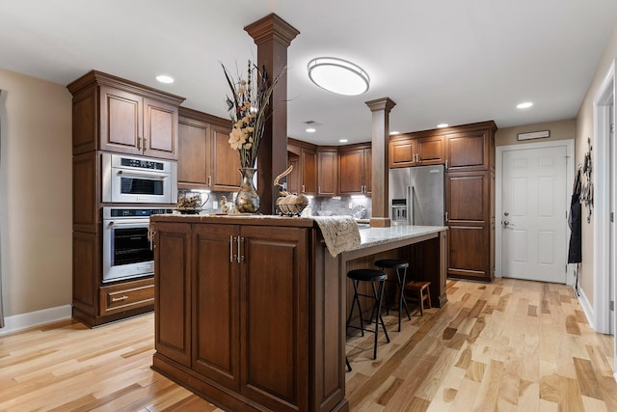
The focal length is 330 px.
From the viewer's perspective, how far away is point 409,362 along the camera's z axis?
2357 millimetres

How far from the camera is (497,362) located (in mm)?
2346

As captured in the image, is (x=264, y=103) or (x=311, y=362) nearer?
(x=311, y=362)

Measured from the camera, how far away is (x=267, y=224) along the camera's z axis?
5.26 ft

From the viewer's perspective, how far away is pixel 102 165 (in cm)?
314

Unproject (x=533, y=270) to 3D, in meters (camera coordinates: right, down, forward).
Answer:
(3.46, 0.99, 5.05)

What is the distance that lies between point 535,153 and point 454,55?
322cm

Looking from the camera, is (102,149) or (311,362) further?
(102,149)

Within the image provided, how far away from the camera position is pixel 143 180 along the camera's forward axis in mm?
3459

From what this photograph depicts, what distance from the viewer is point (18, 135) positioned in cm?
309

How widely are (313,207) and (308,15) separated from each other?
4918 mm

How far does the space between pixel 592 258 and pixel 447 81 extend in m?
2.21

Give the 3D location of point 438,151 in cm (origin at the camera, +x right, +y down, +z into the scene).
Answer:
(211, -90, 536)

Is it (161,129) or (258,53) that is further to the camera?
(161,129)

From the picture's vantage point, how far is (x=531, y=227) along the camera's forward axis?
5055 millimetres

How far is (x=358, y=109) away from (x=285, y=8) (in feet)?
7.69

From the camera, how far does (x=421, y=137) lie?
5.54 meters

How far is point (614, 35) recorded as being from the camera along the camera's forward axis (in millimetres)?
2336

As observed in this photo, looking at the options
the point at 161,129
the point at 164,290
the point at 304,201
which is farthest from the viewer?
the point at 161,129

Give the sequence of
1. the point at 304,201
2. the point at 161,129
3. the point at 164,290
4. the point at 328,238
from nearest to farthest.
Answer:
the point at 328,238 < the point at 304,201 < the point at 164,290 < the point at 161,129

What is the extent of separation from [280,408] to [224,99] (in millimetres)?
3260

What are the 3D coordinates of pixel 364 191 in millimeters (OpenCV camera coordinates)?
(1088, -279, 6344)

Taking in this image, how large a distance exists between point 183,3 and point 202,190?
2.76 m
